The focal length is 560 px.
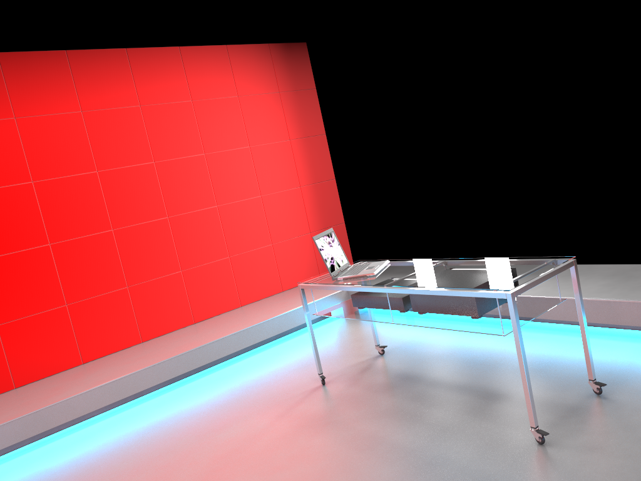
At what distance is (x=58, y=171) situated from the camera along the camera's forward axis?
443 cm

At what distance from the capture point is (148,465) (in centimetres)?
299

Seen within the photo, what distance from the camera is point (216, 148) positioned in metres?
5.29

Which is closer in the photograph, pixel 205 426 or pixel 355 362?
pixel 205 426

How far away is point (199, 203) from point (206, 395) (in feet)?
6.39

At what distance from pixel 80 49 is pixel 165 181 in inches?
49.8

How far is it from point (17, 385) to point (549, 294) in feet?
12.8

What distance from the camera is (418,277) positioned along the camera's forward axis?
9.59 feet

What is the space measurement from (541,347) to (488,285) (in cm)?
125

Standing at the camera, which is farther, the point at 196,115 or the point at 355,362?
the point at 196,115

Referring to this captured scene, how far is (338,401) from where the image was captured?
3290mm

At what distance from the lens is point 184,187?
5.08 meters

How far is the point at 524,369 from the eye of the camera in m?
2.35

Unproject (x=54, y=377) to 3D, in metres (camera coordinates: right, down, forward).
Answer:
(-2.04, 1.05, 4.25)

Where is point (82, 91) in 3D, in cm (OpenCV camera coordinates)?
(-196, -123, 457)

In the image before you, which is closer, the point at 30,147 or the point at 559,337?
the point at 559,337

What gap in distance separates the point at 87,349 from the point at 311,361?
1866 mm

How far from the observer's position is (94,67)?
15.2ft

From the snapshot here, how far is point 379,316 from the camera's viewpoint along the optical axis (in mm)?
3122

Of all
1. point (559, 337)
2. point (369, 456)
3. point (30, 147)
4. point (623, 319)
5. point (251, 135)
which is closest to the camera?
point (369, 456)

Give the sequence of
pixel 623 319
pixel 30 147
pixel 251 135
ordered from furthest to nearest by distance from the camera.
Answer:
pixel 251 135 → pixel 30 147 → pixel 623 319

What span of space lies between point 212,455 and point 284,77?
13.2 ft

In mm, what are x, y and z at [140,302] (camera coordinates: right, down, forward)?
(-1552, 532, 4789)
